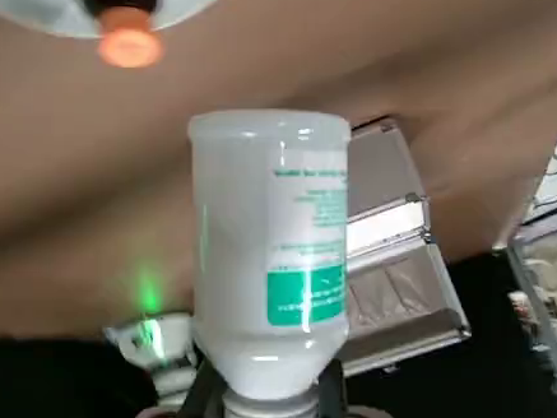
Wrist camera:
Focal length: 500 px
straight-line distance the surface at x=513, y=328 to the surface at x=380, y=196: 1.293 m
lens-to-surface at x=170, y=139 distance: 0.540 m
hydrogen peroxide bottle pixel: x=270, y=255
